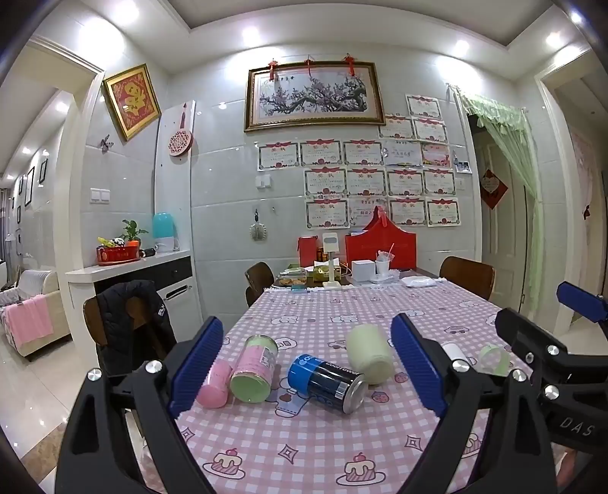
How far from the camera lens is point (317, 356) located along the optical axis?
46.4 centimetres

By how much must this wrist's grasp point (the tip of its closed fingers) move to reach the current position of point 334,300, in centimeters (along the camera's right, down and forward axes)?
(10.1, 13.2, 69.6)

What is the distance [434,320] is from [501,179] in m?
2.215

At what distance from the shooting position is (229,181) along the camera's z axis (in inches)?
59.24

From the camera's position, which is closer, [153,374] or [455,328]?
[153,374]

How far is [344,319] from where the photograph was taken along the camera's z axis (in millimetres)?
657

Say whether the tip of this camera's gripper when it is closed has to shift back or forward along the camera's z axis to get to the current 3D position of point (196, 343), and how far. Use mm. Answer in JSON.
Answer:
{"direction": "back", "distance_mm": 42}

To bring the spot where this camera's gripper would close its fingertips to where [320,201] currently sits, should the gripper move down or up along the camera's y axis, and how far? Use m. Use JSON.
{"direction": "up", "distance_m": 0.375}

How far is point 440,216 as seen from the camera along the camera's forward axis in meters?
1.430

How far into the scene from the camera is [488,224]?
1.946 metres

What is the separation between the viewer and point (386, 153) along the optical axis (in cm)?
140.9

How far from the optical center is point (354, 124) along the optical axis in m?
1.401

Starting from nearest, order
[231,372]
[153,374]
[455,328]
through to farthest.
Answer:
[153,374] < [231,372] < [455,328]

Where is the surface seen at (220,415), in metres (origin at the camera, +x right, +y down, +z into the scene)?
(-0.130, 0.246, 0.279)

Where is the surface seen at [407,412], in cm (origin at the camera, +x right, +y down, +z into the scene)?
(15.1, 23.4, 26.4)

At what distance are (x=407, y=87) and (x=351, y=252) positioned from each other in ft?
4.489

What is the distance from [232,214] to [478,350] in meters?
1.525

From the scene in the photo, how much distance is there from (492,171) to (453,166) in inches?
39.55

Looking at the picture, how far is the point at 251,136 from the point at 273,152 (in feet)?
0.708

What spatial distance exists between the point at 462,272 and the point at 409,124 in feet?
3.551

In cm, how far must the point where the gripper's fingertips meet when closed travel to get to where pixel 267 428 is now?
25.2

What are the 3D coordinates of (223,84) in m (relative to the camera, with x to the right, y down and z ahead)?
(-0.656, -1.343, 1.416)

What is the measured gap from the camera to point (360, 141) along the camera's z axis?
1.414m

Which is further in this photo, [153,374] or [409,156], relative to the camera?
[409,156]

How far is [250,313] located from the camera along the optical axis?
0.735m

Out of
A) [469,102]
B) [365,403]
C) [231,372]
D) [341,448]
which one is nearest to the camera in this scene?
[341,448]
